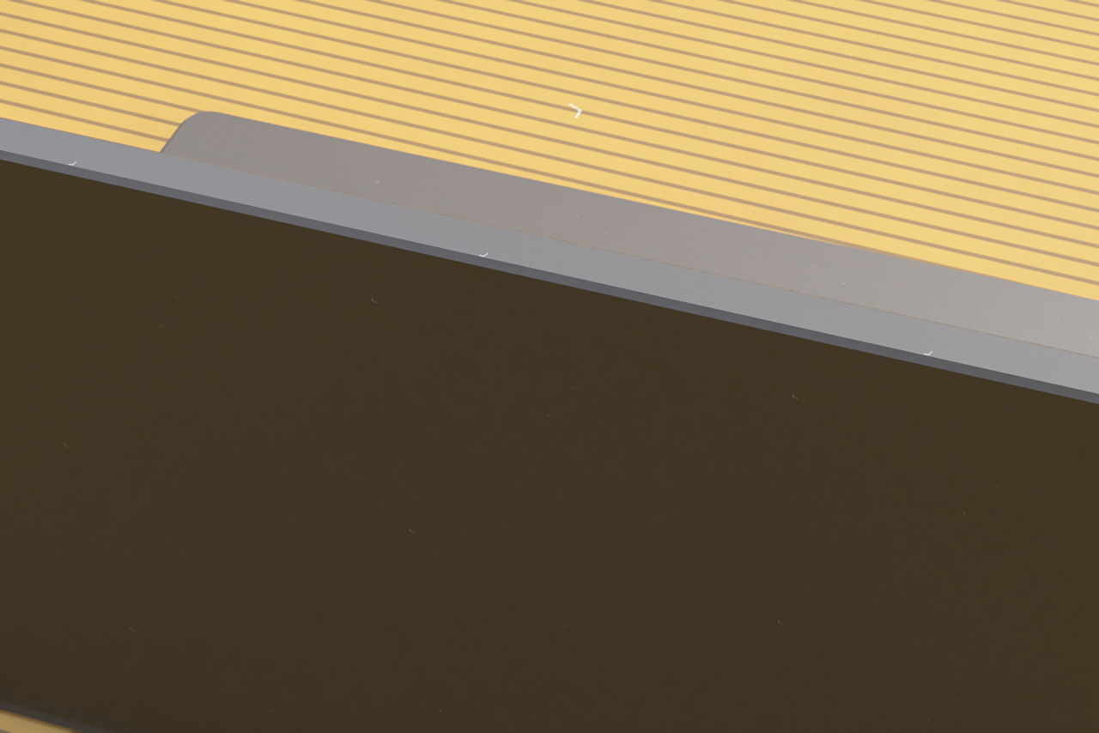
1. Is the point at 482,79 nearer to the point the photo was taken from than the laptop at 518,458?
No
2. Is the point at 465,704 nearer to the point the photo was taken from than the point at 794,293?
No
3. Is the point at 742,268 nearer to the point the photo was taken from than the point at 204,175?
No
